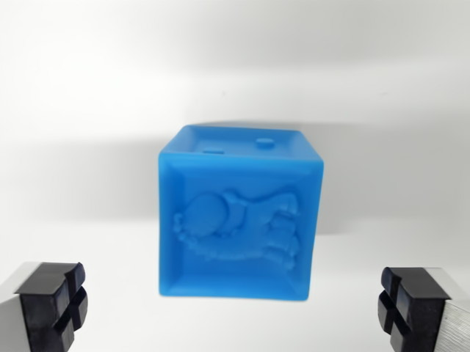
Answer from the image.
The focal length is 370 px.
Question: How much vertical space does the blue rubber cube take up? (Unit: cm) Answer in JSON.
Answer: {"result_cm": 5.4}

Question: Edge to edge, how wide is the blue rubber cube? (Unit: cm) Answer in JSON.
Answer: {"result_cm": 5.2}

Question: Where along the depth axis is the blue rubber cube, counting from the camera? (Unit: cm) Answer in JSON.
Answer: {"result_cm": 12.6}

